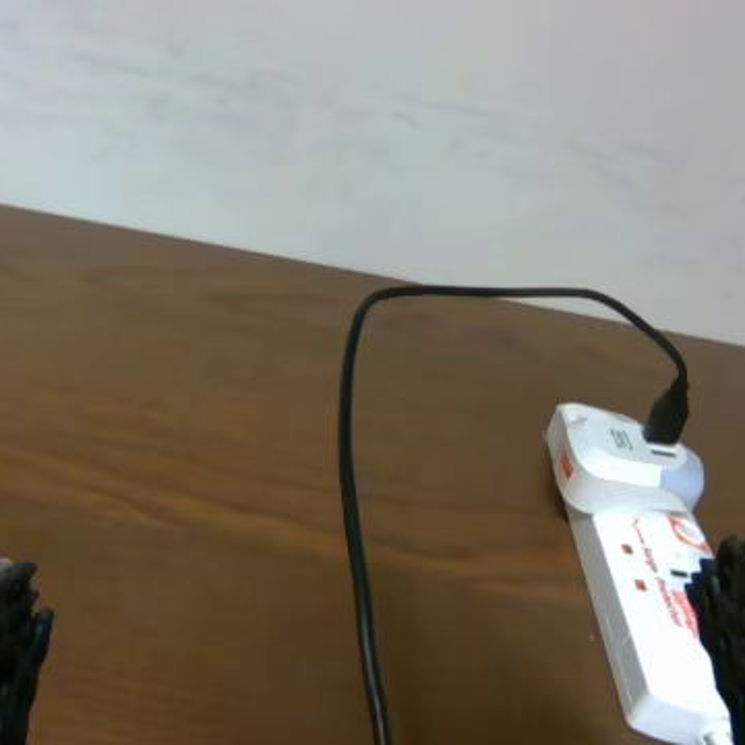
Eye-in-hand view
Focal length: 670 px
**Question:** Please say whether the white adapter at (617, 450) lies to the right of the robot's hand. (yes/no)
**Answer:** Yes

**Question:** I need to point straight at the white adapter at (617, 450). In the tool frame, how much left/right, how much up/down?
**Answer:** Right: 5.3 inches, down: 4.2 inches

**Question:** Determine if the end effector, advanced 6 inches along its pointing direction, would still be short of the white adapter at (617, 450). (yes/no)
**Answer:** Yes

